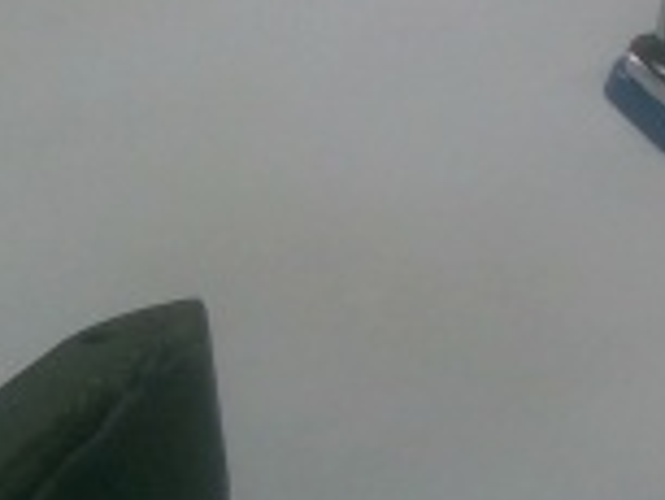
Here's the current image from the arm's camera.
dist the point at (x=310, y=284) to the point at (x=2, y=476) (metres): 0.169
viewer distance to the point at (x=349, y=380) (metres): 0.211
depth to the point at (x=545, y=97) (metres): 0.301
